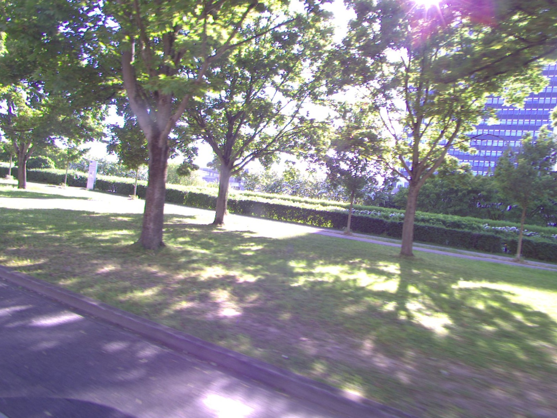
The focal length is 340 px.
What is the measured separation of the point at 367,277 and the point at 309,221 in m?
19.4

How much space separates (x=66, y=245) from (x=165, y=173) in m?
2.70

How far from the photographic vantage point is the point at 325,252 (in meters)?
13.2

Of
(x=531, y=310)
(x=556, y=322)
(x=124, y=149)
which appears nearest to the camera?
(x=556, y=322)

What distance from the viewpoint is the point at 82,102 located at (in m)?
9.83

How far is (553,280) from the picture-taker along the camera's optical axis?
12259 mm

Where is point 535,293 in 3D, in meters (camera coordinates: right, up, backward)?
(7.12, -2.24, -9.07)

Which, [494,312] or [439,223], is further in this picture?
[439,223]

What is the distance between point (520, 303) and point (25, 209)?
18165 millimetres

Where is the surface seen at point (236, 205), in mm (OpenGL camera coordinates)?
(-3798, 306, -31803)

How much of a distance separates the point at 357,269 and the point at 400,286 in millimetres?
1987

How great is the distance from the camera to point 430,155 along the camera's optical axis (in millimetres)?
13655

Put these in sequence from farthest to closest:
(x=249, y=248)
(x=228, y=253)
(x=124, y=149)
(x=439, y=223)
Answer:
(x=439, y=223) → (x=124, y=149) → (x=249, y=248) → (x=228, y=253)

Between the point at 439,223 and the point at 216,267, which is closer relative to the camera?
the point at 216,267

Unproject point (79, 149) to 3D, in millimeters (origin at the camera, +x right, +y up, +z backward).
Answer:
(-20121, 5782, -36395)

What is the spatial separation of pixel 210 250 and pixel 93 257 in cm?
349

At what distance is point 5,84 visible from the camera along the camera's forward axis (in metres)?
9.11

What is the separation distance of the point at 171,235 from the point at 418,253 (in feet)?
39.9

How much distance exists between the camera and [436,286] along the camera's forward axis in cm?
853

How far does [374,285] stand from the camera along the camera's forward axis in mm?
7767

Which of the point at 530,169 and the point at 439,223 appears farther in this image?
the point at 439,223

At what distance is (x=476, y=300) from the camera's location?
23.8ft

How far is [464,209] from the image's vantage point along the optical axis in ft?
116
